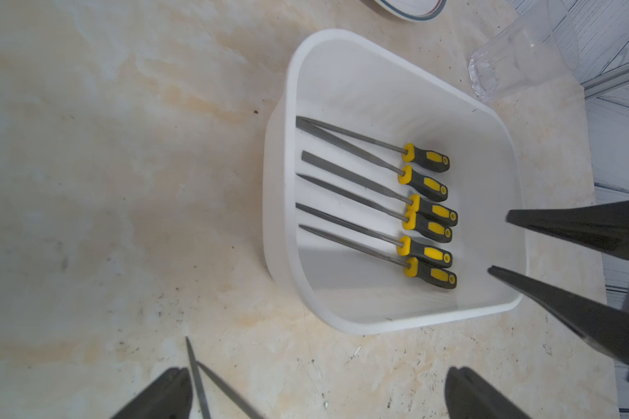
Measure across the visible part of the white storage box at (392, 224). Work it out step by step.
Actual size ≈ 16.3 cm
Opposite edges: (380, 47), (400, 328)
Apparent size = √((400 − 380)² + (328 − 47)²) = 282 px
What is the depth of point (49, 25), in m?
0.140
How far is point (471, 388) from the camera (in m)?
0.077
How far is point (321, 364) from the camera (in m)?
0.201
